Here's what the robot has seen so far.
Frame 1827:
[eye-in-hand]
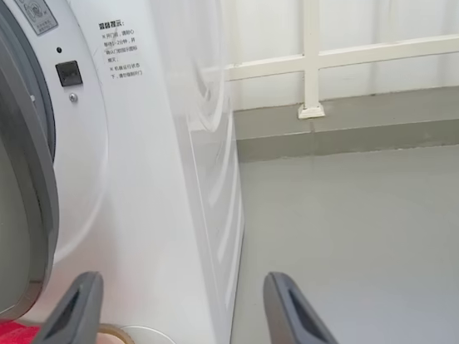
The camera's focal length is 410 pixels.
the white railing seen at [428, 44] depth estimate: 1325 mm
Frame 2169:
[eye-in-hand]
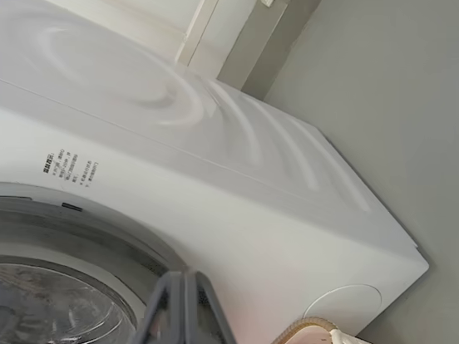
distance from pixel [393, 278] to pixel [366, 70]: 459 mm
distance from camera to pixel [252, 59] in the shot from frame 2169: 1223 mm
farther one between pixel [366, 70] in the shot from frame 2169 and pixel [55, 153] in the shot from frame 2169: pixel [366, 70] in the shot from frame 2169
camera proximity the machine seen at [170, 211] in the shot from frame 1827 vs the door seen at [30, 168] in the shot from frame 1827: the door
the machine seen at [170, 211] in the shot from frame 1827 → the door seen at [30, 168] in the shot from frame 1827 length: 177 mm
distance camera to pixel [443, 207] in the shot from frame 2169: 598 mm
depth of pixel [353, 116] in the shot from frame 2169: 852 mm
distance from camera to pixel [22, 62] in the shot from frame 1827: 397 mm
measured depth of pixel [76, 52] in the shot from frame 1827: 393 mm
